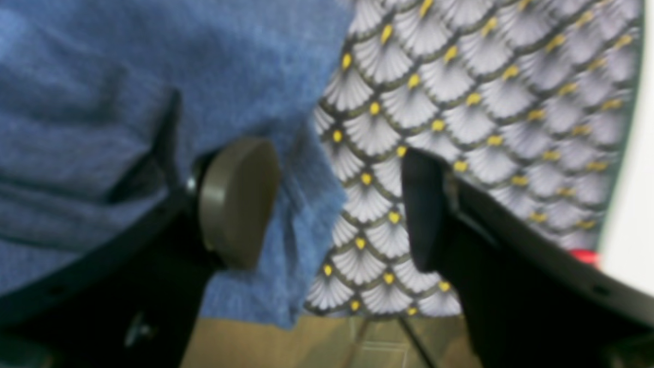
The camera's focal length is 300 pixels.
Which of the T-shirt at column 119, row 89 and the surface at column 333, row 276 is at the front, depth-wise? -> the T-shirt at column 119, row 89
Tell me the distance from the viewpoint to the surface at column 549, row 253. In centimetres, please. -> 6.1 cm
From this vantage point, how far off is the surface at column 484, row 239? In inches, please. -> 2.7 in
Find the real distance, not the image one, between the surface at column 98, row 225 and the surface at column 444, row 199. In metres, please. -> 0.136 m
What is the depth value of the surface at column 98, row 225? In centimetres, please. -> 12.6 cm
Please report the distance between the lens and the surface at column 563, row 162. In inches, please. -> 7.3 in
